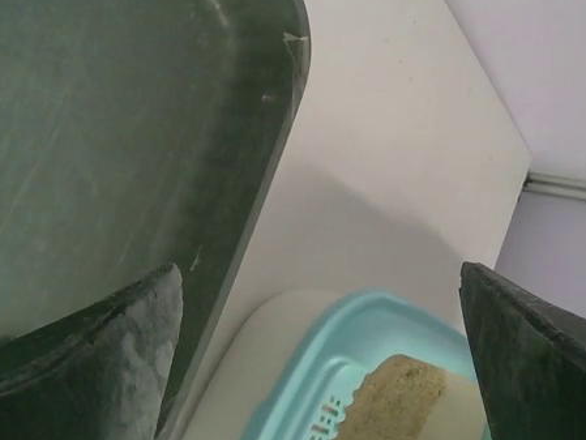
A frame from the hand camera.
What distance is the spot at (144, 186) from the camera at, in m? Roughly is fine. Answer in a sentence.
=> The distance from the camera to the spot at (144, 186) is 0.33 m.
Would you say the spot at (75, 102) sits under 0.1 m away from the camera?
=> no
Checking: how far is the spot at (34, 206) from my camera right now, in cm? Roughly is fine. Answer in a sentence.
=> Relative to the camera, the spot at (34, 206) sits at a depth of 29 cm.
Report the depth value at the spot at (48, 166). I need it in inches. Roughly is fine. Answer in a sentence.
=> The spot at (48, 166) has a depth from the camera of 11 in.
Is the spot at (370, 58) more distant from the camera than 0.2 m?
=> yes
